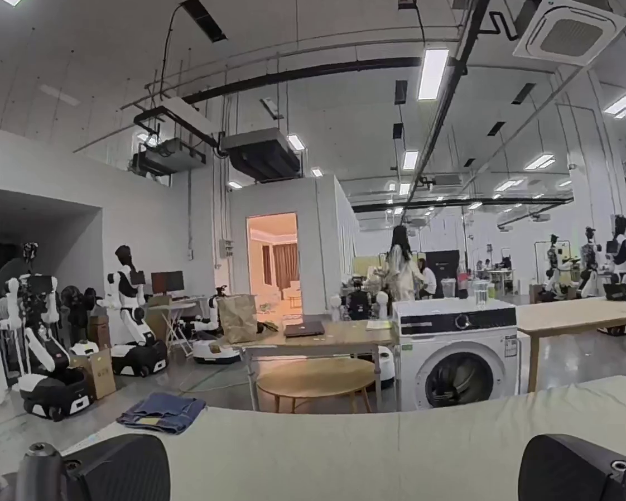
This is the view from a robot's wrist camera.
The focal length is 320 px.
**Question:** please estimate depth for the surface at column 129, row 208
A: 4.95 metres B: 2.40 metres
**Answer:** A

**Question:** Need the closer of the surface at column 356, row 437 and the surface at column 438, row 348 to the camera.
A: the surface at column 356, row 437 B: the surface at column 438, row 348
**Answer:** A

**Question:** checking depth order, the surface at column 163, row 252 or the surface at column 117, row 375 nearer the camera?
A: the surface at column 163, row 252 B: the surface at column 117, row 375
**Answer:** B

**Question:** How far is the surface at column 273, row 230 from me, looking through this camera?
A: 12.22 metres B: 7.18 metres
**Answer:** B

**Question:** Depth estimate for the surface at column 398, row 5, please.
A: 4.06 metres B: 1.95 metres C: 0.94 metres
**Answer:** A

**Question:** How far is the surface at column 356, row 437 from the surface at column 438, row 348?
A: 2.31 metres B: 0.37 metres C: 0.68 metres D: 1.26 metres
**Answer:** C

